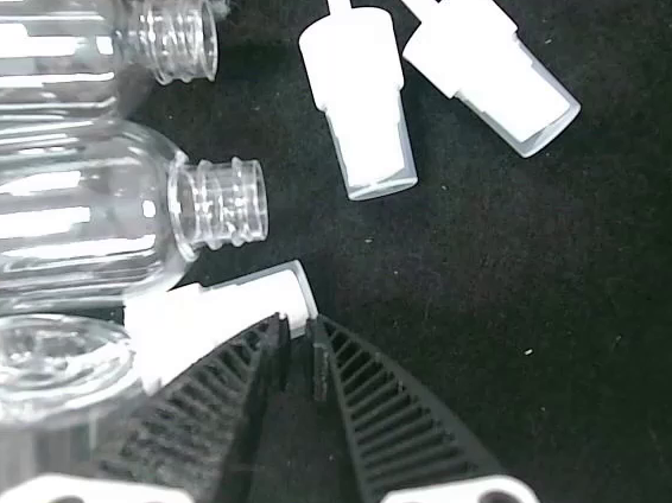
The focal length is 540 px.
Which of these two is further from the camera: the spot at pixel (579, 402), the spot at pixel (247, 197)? The farther one is the spot at pixel (579, 402).
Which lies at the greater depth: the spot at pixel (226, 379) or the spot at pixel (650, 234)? I think the spot at pixel (650, 234).
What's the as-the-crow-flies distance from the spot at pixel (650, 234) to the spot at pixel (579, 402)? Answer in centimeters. roughly 5.3 cm
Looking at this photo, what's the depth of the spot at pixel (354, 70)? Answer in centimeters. Looks like 14.6 cm.
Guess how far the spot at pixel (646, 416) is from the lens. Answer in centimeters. Close to 15.6 cm.
